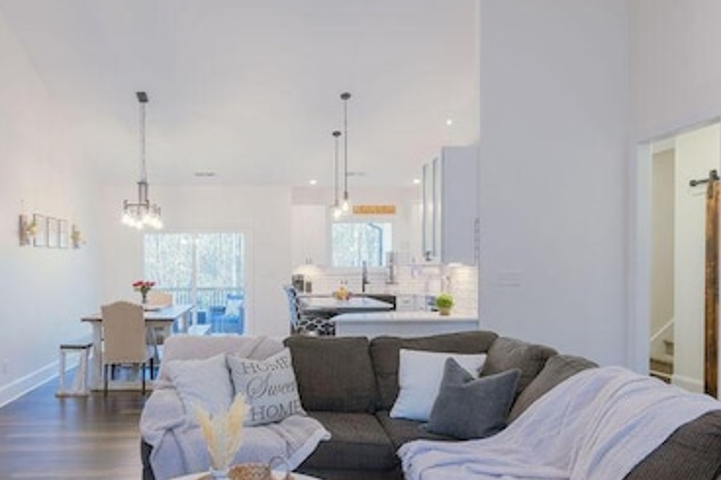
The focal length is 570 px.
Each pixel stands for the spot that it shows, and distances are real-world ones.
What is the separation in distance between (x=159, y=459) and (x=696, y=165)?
5396 millimetres

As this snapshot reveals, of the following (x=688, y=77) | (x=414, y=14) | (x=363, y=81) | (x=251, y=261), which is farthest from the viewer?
(x=251, y=261)

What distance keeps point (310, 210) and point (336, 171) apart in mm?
1100

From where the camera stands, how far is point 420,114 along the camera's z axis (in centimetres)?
713

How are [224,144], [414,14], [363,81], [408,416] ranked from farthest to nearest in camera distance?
[224,144], [363,81], [414,14], [408,416]

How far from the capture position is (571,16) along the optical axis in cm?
470

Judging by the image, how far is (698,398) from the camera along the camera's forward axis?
2147 mm

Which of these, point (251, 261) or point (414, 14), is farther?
point (251, 261)

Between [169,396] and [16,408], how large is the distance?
279 cm

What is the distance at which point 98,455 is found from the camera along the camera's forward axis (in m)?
3.53

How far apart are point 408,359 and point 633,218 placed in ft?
7.61

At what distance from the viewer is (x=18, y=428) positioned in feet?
13.2

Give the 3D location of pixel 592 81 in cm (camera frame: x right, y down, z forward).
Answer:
(170, -118, 473)

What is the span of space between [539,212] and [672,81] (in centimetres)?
118

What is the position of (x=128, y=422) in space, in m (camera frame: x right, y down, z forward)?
(-1.89, 1.48, 4.31)

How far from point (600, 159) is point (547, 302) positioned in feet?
3.80

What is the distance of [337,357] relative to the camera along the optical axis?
3.37 m

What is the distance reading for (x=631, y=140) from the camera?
4721mm

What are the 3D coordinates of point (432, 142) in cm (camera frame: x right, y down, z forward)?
(88, -129, 797)

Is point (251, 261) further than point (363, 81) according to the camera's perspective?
Yes

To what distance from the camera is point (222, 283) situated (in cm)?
929

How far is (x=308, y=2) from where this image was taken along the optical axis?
502 centimetres

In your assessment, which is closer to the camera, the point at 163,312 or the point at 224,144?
the point at 163,312
